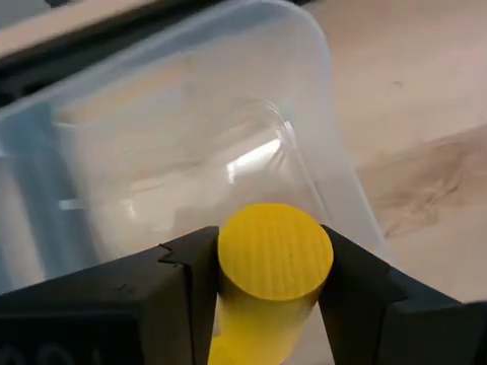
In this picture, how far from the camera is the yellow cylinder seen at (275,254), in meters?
It's roughly 0.086 meters from the lens.
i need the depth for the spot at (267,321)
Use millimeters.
The depth is 89 millimeters.
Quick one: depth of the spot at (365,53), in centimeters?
Close to 18.4 centimeters.
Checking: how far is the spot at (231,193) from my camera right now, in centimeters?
Looks like 18.5 centimeters.
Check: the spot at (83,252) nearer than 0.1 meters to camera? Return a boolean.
false
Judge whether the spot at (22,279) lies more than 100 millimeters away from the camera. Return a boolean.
true
